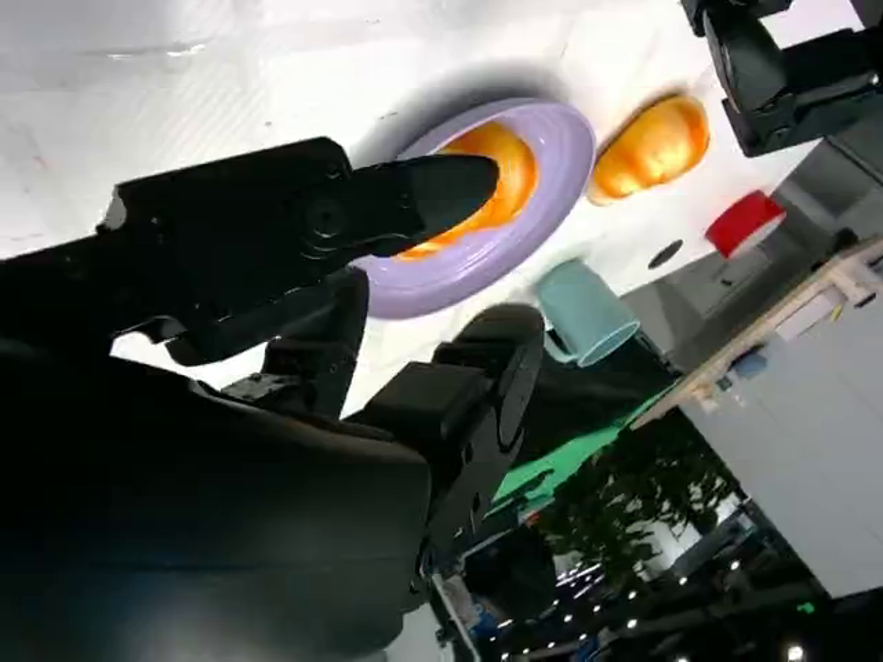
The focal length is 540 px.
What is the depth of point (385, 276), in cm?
38.5
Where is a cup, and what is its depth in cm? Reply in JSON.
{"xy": [587, 316], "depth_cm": 54.9}
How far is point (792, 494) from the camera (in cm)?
213.9
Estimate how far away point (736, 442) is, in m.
2.247
